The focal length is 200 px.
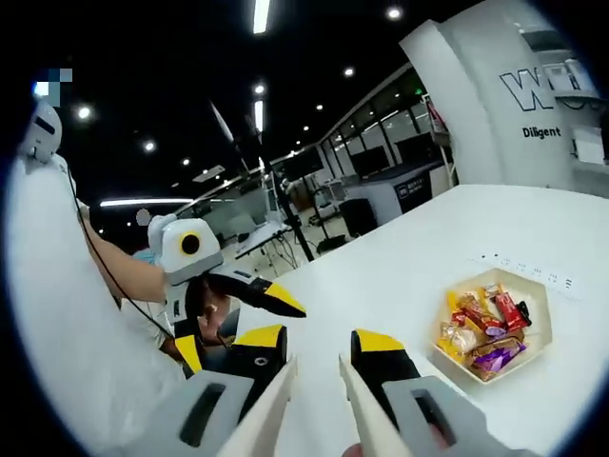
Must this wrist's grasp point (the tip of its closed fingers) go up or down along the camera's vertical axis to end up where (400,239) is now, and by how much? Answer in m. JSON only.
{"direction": "up", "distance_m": 0.048}

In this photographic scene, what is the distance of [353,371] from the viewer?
0.231 feet

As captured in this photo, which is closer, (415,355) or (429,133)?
(415,355)

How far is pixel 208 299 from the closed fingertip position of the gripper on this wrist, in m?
0.168

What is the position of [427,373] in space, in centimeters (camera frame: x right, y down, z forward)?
(14.7, 18.0, 18.8)

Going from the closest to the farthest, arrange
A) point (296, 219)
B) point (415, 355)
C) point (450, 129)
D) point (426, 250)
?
point (415, 355) < point (426, 250) < point (296, 219) < point (450, 129)

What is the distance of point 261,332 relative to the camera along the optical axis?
0.285 feet

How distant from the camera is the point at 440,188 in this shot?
7.136ft

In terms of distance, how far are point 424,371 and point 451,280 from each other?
208 millimetres

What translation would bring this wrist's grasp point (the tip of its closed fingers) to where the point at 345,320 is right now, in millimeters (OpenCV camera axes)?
(47, 109, 243)

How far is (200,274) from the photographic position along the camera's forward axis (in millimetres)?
205

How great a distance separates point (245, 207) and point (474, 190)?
470.2cm

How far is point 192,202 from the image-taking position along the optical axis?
4.482 meters

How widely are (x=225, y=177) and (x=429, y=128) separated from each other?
187.89 inches

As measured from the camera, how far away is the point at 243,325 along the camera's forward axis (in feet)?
1.593

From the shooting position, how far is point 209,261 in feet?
0.690

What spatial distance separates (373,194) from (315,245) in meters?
1.301

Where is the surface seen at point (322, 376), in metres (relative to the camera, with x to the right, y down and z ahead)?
(0.009, 0.218, 0.260)

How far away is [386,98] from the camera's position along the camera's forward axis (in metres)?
3.323

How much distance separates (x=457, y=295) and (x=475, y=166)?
2513mm

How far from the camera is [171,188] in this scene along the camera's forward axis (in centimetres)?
399.3

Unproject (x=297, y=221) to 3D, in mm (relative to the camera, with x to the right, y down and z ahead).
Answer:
(-96, -80, 1015)

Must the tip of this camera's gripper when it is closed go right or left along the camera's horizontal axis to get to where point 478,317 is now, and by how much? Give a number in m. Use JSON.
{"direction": "right", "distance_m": 0.213}

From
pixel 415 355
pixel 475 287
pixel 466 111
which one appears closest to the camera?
pixel 415 355

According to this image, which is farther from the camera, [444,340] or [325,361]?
[325,361]

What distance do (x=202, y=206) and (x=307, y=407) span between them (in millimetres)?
5327

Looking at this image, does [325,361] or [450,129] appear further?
[450,129]
